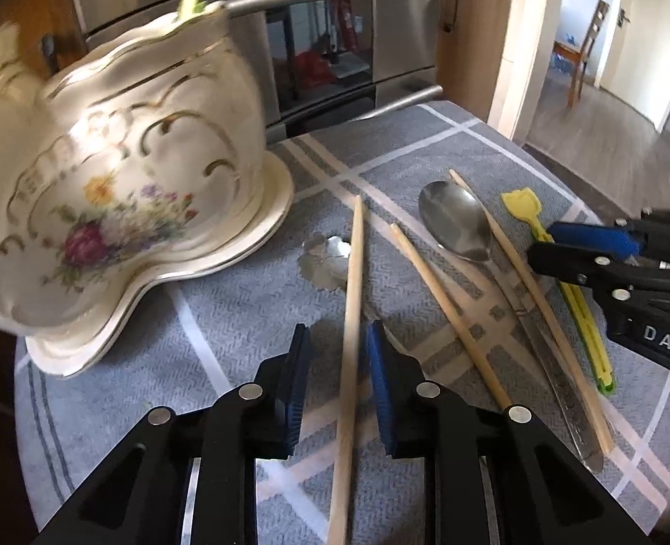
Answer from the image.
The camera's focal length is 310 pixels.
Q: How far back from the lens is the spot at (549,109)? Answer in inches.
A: 51.8 inches.
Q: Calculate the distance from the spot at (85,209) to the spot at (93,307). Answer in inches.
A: 2.0 inches or so.
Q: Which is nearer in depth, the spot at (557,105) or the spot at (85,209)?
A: The spot at (85,209), I think.
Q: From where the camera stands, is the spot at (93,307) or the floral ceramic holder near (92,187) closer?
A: I'd say the floral ceramic holder near (92,187).
